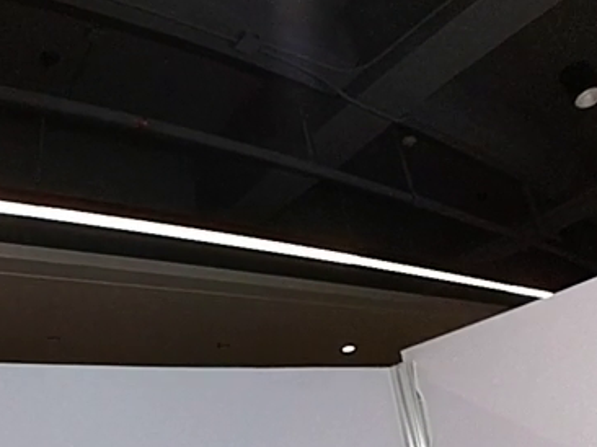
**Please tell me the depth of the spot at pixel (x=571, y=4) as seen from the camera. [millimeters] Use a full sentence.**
The distance from the camera to the spot at pixel (x=571, y=4) is 2225 millimeters.

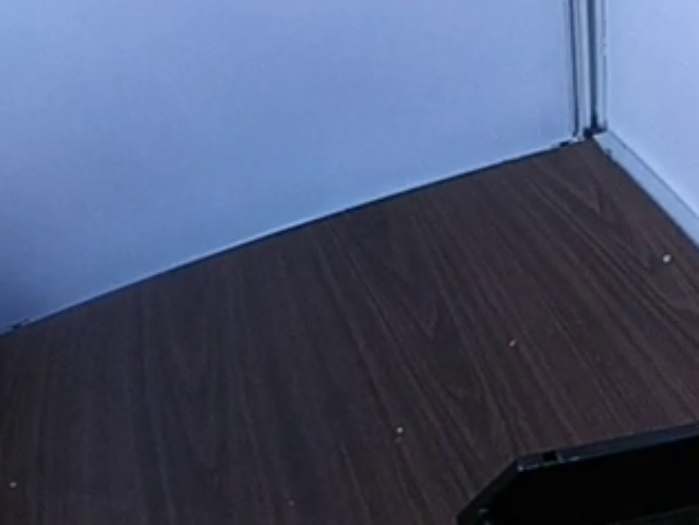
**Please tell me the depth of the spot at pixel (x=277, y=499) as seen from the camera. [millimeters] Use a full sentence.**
The distance from the camera to the spot at pixel (x=277, y=499) is 488 millimeters.

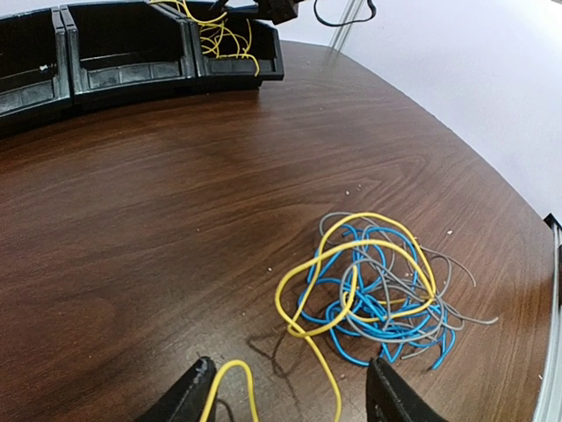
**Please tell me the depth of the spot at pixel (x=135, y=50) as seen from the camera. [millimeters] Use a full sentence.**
The distance from the camera to the spot at pixel (x=135, y=50) is 321 millimeters.

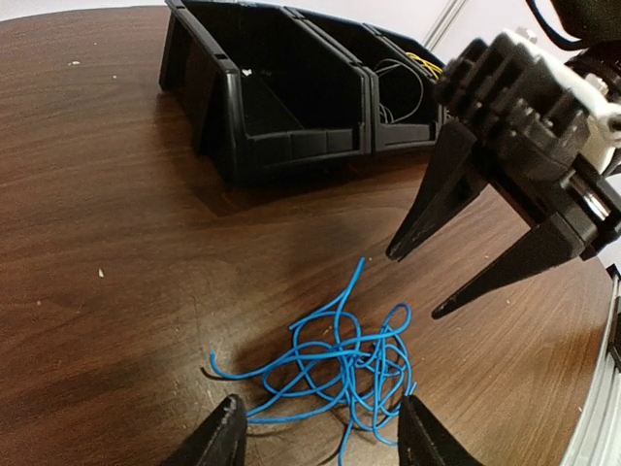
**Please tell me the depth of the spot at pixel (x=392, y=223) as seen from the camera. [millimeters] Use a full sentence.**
The distance from the camera to the spot at pixel (x=392, y=223) is 262 millimeters.

